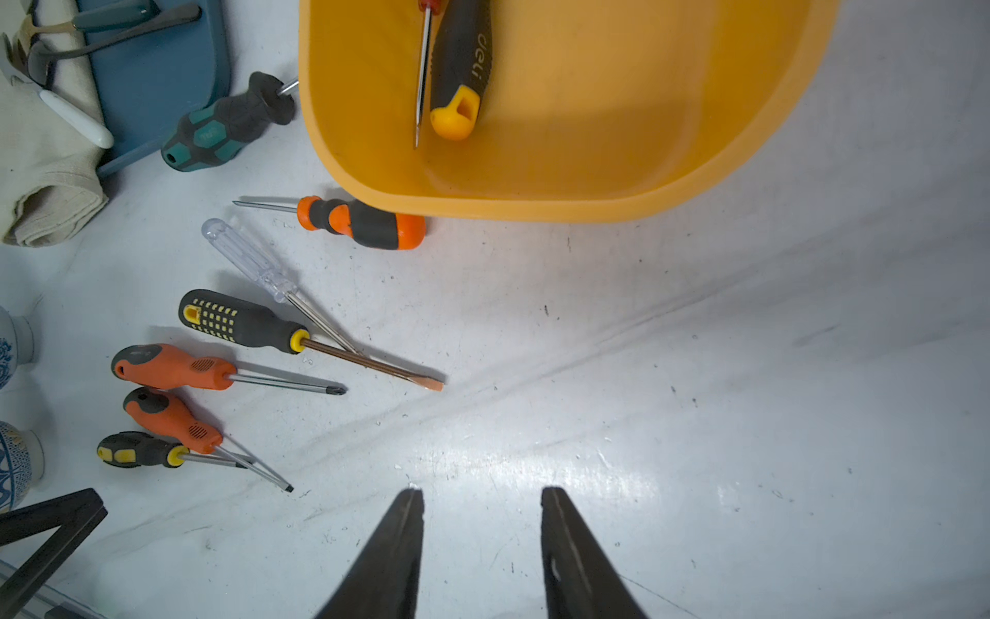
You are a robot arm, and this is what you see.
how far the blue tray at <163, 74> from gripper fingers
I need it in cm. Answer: Roughly 36.0 centimetres.
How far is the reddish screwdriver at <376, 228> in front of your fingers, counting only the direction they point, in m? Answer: Roughly 0.111 metres.
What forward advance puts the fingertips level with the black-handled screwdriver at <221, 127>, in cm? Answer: Roughly 17.0 centimetres.
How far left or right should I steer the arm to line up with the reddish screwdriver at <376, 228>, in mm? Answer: 54 millimetres to the left.
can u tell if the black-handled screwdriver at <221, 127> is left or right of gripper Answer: Left.
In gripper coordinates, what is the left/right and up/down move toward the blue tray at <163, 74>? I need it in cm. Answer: 24.0 centimetres to the left, then 12.0 centimetres up.
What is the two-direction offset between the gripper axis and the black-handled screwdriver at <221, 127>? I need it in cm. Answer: 15.9 centimetres to the left, then 8.6 centimetres up.
